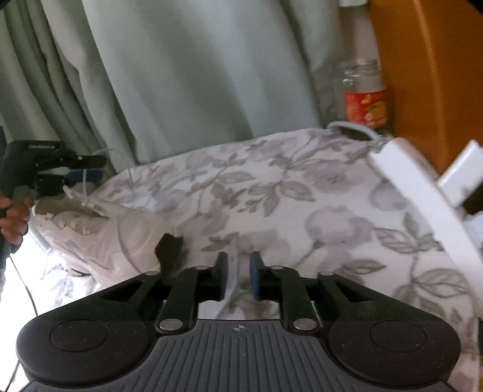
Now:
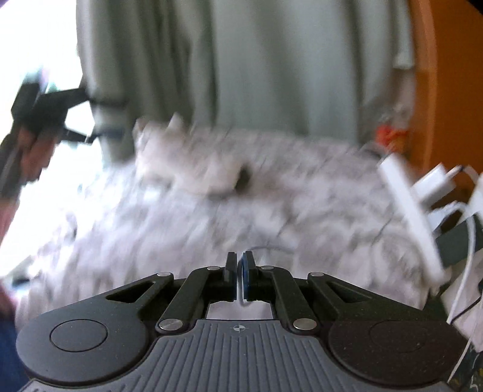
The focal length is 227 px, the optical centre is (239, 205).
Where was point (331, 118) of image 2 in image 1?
[274, 101]
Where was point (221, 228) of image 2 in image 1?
hidden
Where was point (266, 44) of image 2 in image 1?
[159, 35]
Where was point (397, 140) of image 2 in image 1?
[375, 105]
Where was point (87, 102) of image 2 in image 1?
out of view
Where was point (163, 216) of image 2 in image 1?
hidden
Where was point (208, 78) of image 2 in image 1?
[109, 106]
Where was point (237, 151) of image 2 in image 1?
[164, 189]
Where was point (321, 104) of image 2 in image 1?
[255, 87]
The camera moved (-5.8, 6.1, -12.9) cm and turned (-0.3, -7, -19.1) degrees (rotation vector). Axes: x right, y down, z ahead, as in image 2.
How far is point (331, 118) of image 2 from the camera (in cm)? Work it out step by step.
Match in image 1: (274, 101)
Lens distortion: too large to triangulate
Depth by eye ≈ 44.1 cm
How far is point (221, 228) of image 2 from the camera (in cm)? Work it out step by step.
Match in image 1: hidden, so can't triangulate
Depth by eye ≈ 27.7 cm
